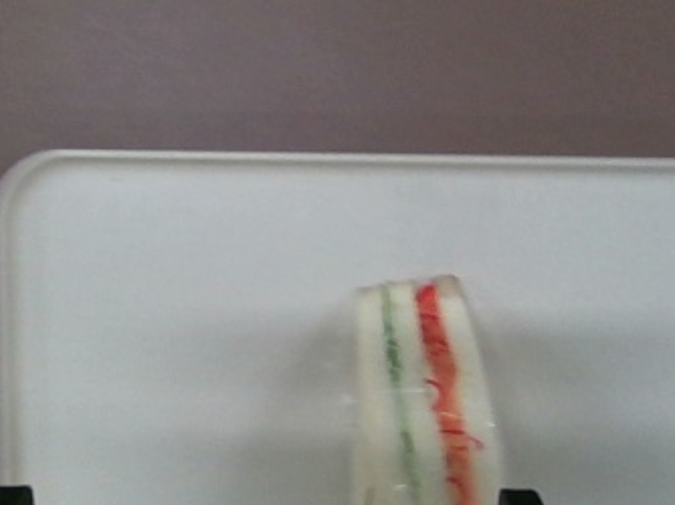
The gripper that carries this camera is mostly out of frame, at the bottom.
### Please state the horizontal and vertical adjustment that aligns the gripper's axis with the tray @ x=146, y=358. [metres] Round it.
0.07 metres to the left, 0.03 metres down.

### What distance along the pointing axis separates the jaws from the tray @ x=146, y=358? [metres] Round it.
0.21 metres.

